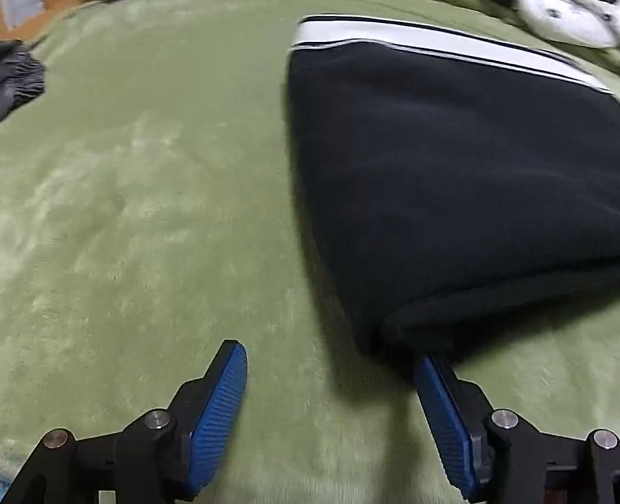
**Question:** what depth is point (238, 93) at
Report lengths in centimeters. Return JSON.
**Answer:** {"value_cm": 27.1}

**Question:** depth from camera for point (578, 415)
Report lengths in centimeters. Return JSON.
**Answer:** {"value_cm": 12.1}

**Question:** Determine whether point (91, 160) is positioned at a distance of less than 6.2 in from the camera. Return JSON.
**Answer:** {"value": false}

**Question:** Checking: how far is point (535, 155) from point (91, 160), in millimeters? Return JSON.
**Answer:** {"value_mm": 283}

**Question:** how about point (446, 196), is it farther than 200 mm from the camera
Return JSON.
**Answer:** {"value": false}

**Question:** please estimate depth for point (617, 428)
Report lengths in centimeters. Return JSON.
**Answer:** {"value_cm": 11.4}

